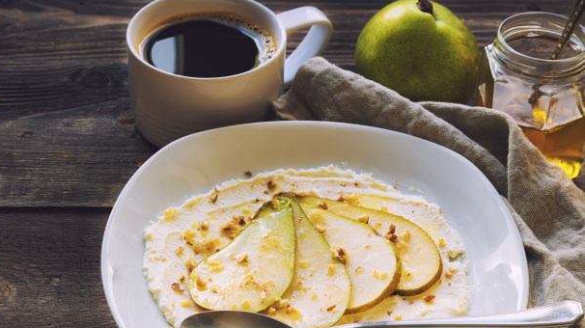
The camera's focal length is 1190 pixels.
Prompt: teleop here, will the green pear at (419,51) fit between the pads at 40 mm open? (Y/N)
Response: N

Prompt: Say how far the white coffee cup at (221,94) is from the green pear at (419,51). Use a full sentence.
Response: The segment joining the white coffee cup at (221,94) and the green pear at (419,51) has a length of 123 mm.

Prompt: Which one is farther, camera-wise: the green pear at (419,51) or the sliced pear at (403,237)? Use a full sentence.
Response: Between the green pear at (419,51) and the sliced pear at (403,237), the more distant from the lens is the green pear.

